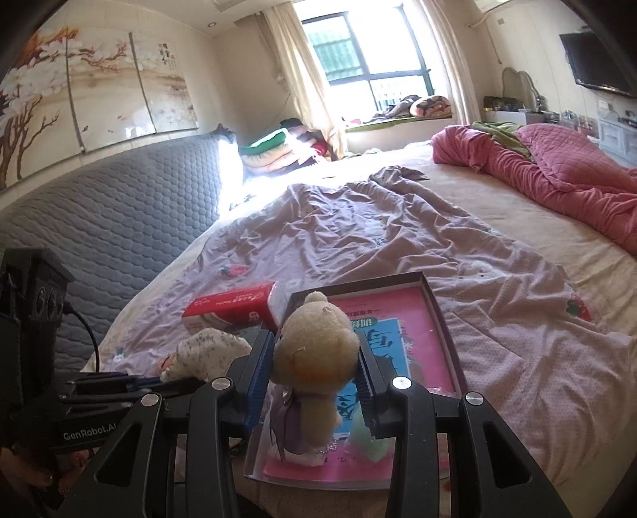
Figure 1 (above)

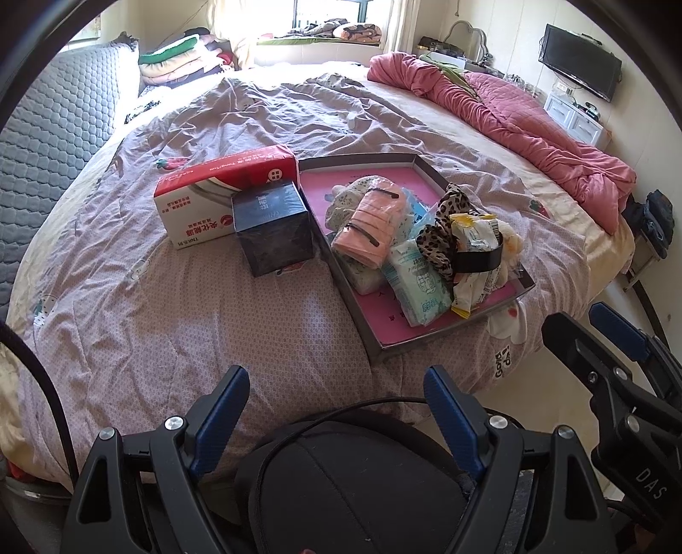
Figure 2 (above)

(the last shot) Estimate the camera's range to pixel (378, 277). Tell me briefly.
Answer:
Estimated at 0.25 metres.
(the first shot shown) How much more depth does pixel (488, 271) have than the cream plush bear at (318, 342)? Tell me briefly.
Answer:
Just about 0.25 metres.
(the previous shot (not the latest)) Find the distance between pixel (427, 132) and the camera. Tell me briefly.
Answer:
About 2.39 metres.
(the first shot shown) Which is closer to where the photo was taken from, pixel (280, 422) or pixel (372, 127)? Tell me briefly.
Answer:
Pixel (280, 422) is nearer.
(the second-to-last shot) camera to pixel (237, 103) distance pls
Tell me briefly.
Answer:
I'd estimate 2.32 metres.
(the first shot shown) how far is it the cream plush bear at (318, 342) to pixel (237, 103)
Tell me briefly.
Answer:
~3.16 metres
